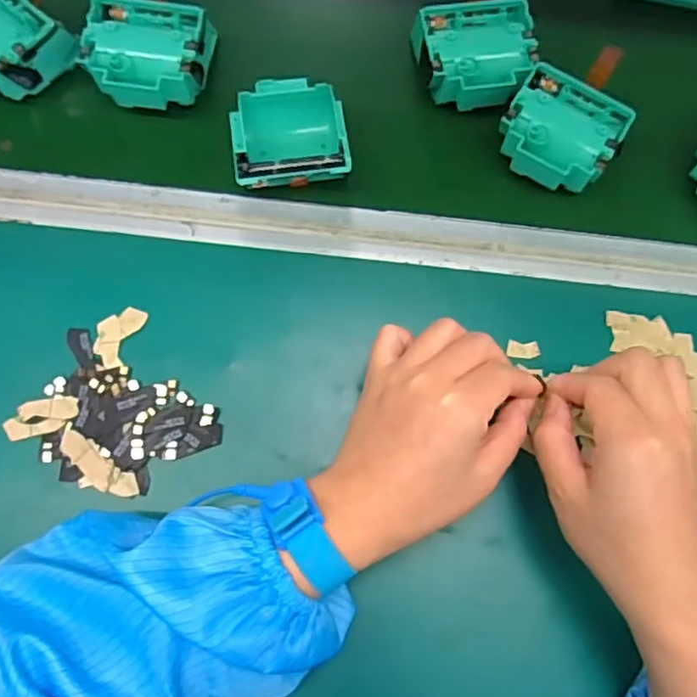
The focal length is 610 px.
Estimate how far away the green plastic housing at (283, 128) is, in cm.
40.4
